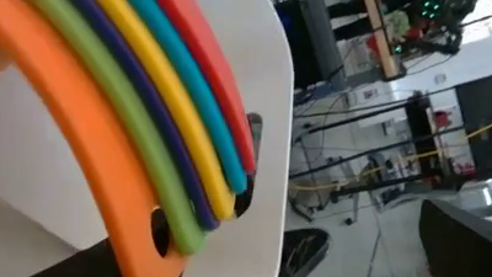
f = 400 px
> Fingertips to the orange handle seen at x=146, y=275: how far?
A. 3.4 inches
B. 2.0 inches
B
